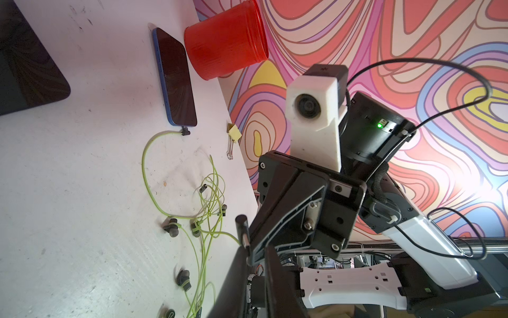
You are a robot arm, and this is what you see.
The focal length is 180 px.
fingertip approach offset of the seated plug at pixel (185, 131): 24 centimetres
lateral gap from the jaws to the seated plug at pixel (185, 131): left by 12 centimetres
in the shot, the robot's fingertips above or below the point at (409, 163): below
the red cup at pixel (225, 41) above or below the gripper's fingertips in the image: above
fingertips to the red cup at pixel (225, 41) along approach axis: 34 centimetres
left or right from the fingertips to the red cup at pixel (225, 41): left
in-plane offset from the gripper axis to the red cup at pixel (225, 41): left by 6 centimetres / up by 12 centimetres
